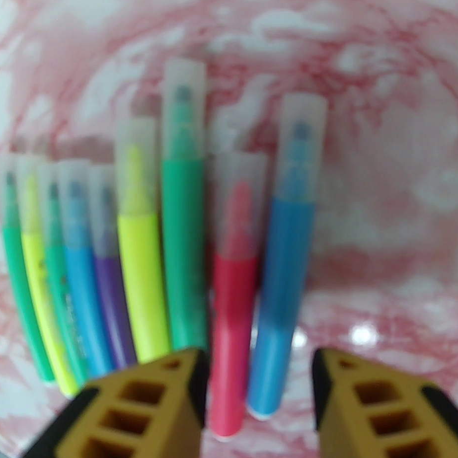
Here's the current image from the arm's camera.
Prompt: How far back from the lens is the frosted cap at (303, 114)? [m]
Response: 0.115m

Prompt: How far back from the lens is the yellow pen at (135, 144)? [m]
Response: 0.119m

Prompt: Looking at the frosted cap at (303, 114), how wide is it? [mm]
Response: 15mm

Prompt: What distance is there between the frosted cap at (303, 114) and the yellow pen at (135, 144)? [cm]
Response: 6.3cm

